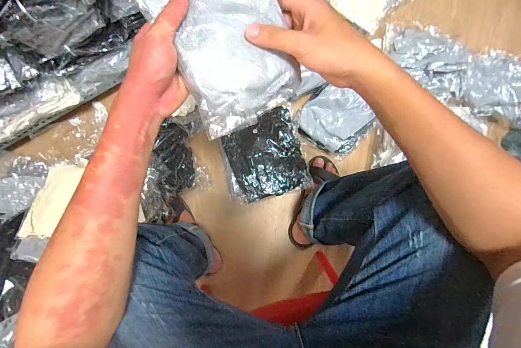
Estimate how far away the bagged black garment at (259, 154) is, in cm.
78.1
